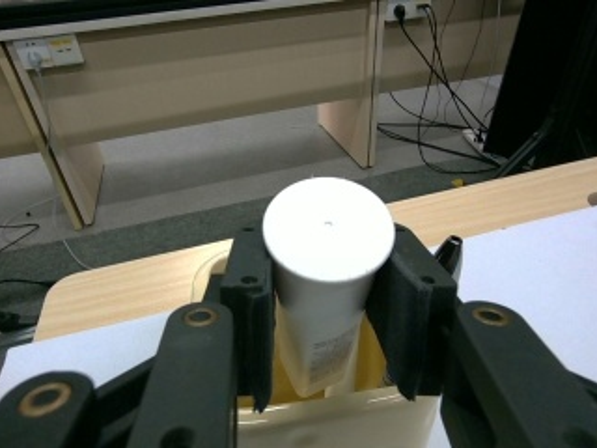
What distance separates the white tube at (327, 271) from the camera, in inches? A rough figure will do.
3 inches

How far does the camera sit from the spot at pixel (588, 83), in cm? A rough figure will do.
118 centimetres

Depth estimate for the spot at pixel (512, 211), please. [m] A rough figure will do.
0.41 metres

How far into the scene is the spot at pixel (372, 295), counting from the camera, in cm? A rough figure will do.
10 centimetres

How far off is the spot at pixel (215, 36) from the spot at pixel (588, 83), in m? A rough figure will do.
1.14 metres

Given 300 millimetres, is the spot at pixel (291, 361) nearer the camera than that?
yes

